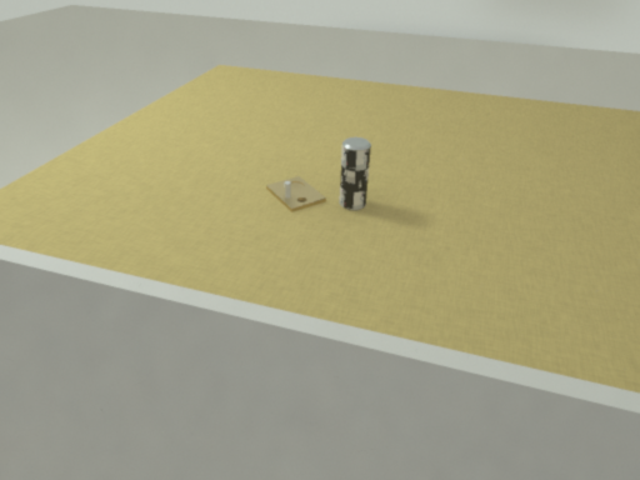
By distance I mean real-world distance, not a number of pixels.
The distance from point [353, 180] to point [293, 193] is 5.5 inches.
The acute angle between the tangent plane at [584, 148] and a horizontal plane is 0°.
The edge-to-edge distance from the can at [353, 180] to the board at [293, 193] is 1.1 inches.
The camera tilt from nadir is 55°.
